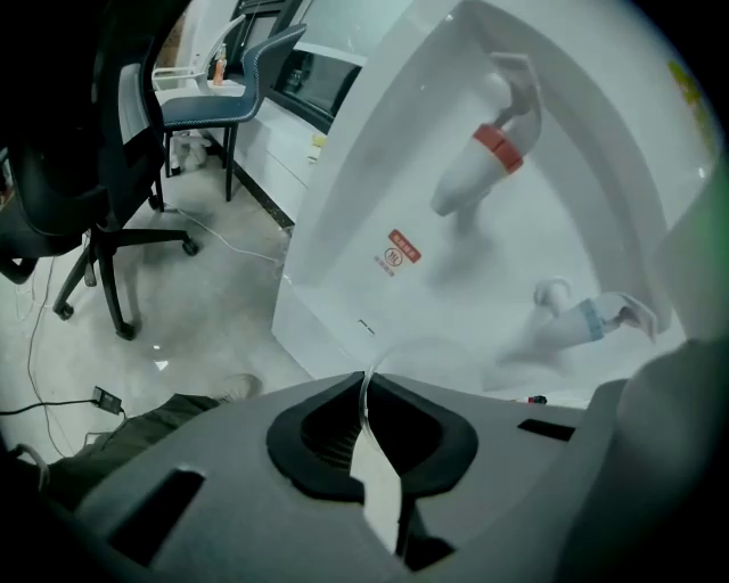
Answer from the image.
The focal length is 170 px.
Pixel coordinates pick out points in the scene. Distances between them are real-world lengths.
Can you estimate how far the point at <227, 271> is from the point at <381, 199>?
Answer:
68.6 centimeters
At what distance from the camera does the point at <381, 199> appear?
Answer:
12.9 centimeters
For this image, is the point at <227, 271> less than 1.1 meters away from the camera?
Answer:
yes
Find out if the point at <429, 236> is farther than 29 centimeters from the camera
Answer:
no
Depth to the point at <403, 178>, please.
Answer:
11.1 centimeters
